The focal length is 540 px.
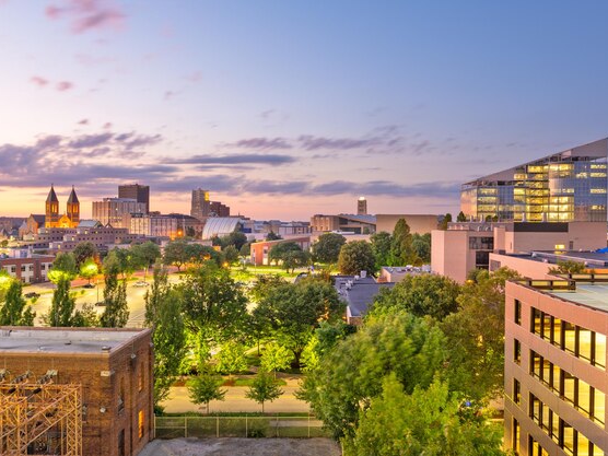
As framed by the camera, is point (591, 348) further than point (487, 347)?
No

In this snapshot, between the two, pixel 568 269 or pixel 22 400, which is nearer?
pixel 22 400

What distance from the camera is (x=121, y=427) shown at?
30.6 meters

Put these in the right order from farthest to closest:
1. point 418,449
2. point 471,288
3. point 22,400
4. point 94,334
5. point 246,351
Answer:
point 246,351 → point 471,288 → point 94,334 → point 22,400 → point 418,449

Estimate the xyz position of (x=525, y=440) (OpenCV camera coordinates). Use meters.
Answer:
(11.74, 11.25, 28.07)

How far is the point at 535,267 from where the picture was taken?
6132 centimetres

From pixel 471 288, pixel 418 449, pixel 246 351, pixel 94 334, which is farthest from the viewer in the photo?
pixel 246 351

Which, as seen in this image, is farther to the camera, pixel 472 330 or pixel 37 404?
pixel 472 330

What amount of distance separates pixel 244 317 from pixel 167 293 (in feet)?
34.6

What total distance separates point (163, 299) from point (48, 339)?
10528 millimetres

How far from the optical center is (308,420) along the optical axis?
123 feet

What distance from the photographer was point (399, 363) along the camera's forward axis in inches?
1130

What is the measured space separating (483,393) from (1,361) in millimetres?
27192

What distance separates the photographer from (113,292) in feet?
151

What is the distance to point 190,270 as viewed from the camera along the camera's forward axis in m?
60.0

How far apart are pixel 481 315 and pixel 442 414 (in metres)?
20.3

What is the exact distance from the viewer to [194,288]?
5319 cm

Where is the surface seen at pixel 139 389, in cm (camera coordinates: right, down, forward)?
(-1026, 1012, 3367)

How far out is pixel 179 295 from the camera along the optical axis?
4867 cm

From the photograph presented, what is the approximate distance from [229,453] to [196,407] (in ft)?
32.5

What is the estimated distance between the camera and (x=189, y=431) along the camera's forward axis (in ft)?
120

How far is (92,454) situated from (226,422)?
9.73m

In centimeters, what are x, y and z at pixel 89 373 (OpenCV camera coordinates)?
(-1150, 780, 2895)
